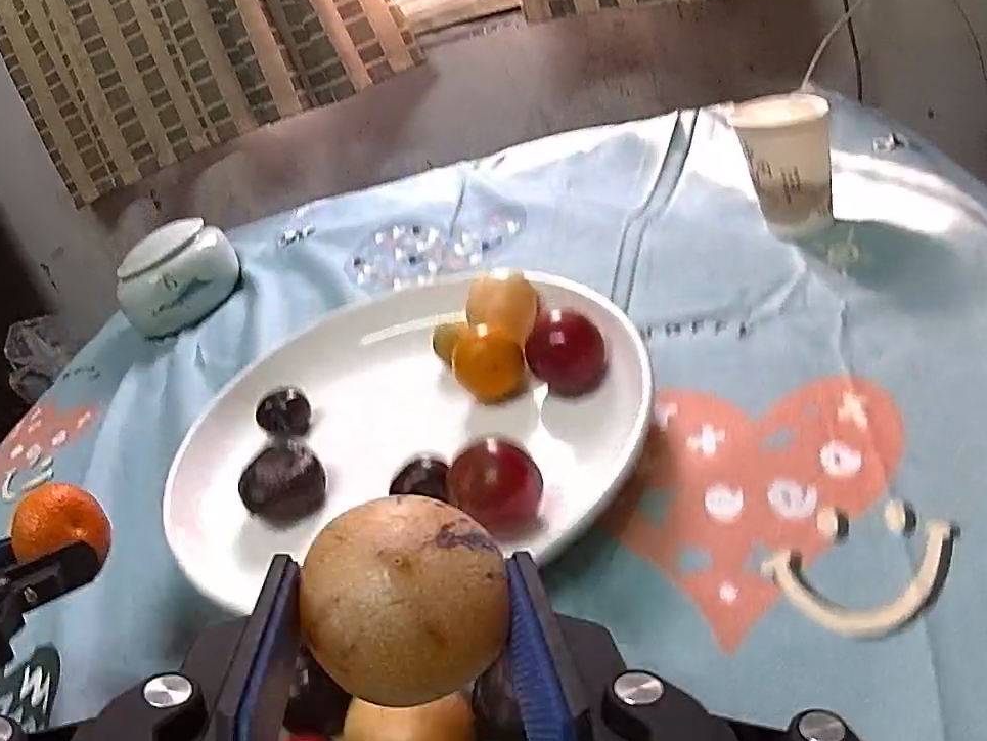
Input: Give me the width of the tan round fruit located at (405, 595), please. Report lengths in centimetres. Answer in JSON.
Output: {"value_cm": 4}
Input: depth of the plate located at (383, 396)
Report lengths in centimetres. Answer in JSON.
Output: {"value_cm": 37}
Input: Between the paper cup located at (780, 128) and the tan round fruit located at (405, 595), what's the distance, in centimetres? Answer in JSON.
Output: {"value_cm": 36}
Input: Please tell me whether the paper cup located at (780, 128) or the orange fruit located at (58, 517) is farther from the camera. Answer in JSON.
Output: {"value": "paper cup"}
